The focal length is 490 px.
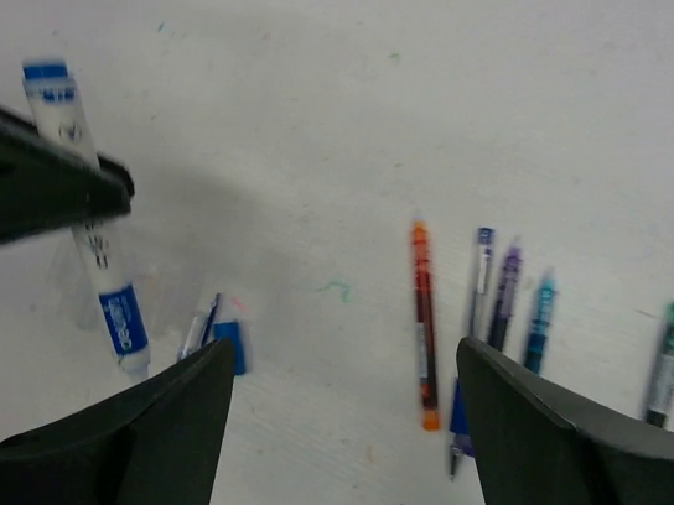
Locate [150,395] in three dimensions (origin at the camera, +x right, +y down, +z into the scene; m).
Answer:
(-0.038, 0.029, 0.098)

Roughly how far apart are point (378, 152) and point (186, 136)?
12.3 centimetres

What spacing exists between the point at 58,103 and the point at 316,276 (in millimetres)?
162

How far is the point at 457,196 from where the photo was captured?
0.927 ft

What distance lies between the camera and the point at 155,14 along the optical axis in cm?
33.6

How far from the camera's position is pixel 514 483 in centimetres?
9.7

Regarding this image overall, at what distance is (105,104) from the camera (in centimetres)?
32.9

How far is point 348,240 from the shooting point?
287 millimetres

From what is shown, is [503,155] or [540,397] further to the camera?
[503,155]

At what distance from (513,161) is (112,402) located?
251mm

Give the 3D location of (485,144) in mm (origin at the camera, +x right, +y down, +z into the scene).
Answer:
(87, -63, 285)

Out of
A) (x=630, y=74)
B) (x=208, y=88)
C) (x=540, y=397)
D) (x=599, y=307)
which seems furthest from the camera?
(x=208, y=88)

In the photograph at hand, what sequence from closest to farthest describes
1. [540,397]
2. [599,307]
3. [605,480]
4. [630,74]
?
1. [605,480]
2. [540,397]
3. [599,307]
4. [630,74]

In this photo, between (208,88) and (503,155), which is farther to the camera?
(208,88)

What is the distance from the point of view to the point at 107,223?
17.5 centimetres

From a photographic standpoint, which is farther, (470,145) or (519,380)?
(470,145)

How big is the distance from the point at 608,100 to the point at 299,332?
0.22 meters

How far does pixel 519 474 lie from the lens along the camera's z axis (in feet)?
0.31

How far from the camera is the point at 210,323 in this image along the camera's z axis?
0.29 metres

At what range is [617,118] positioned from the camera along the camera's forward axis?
27.7 centimetres

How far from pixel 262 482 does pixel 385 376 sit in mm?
92

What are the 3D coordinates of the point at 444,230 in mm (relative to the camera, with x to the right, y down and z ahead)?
(62, -12, 280)

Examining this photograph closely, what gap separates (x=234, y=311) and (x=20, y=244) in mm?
154
